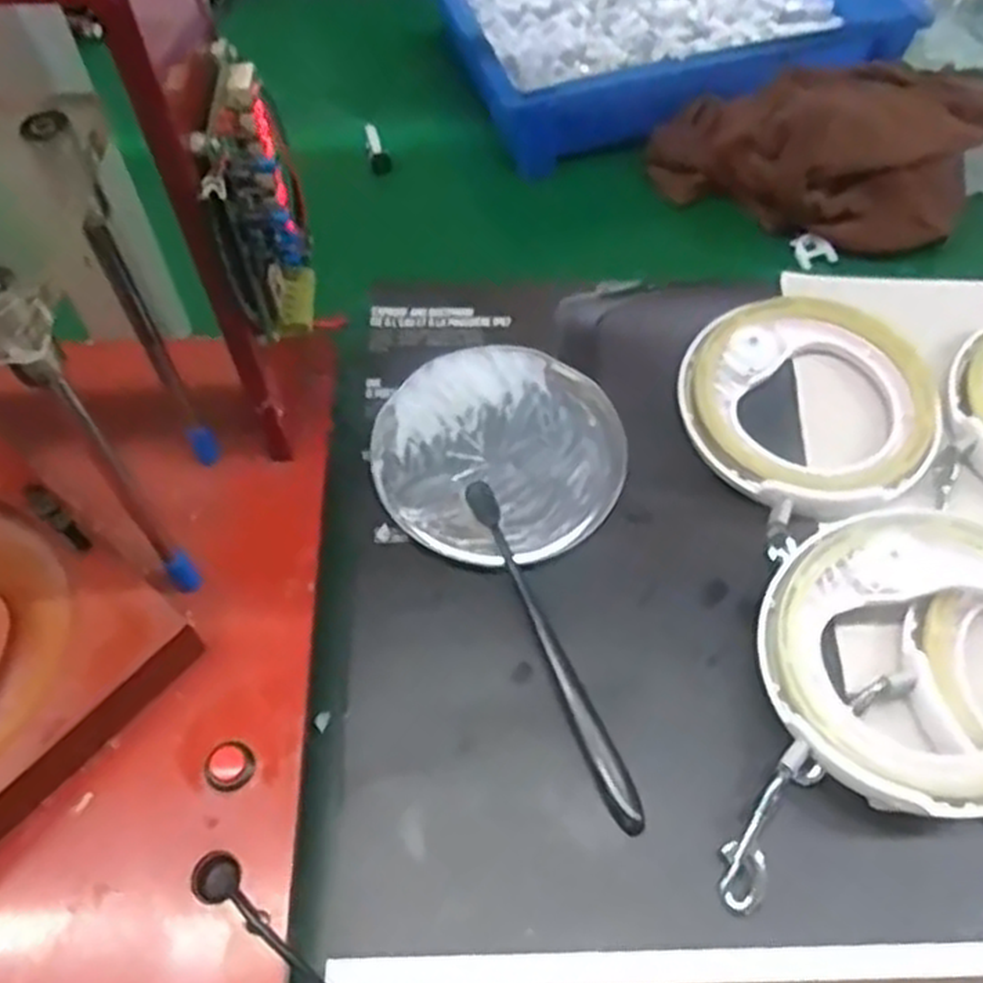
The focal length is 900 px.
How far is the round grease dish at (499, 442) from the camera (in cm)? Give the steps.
Opposite edges: (367, 455), (628, 455)
Actual size ≈ 13.8 cm
Size in the image = 628 - 367 = 261 px
Depth = focal length · actual size / size in the image = 900 · 13.8 / 261 = 47.6 cm
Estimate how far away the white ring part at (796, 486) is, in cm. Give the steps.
Opposite edges: (703, 460), (917, 352)
Actual size ≈ 12.7 cm
Size in the image = √((917 - 703)² + (460 - 352)²) = 240 px
Depth = focal length · actual size / size in the image = 900 · 12.7 / 240 = 47.6 cm
